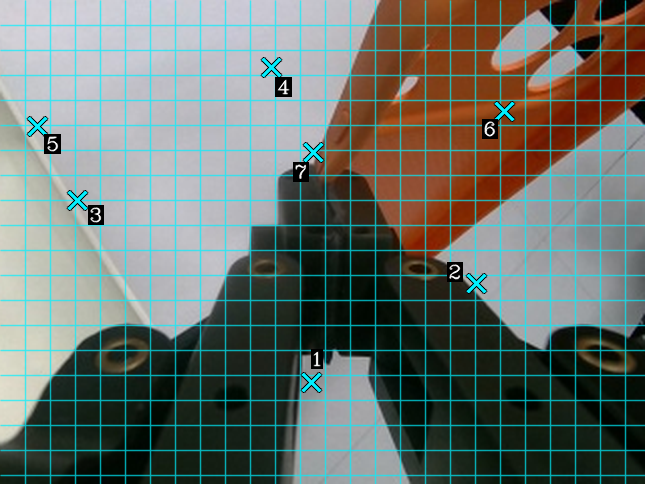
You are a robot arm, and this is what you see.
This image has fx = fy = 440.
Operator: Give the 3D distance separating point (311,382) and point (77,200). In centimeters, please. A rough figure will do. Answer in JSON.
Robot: {"result_cm": 18}
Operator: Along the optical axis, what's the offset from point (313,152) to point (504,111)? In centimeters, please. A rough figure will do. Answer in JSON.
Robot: {"result_cm": -20}
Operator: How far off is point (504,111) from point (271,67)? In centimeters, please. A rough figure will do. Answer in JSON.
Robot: {"result_cm": 25}
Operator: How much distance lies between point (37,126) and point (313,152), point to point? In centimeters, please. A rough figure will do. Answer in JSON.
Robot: {"result_cm": 18}
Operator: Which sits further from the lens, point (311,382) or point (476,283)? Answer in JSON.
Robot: {"result": "point (476,283)"}
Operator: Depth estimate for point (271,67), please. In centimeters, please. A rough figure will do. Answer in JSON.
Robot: {"result_cm": 34}
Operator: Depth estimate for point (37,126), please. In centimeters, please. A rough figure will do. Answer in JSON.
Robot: {"result_cm": 25}
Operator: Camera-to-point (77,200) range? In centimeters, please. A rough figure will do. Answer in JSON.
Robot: {"result_cm": 25}
